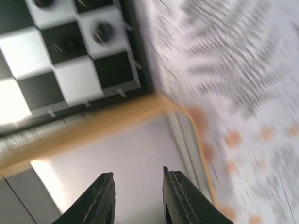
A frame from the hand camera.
- I want to know how far the tray @ (78,129) is from the camera. No need to be exact.
- Approximately 177 mm.
- Which way is the tray @ (78,129), left or right of the gripper jaws?
- Left, I think.
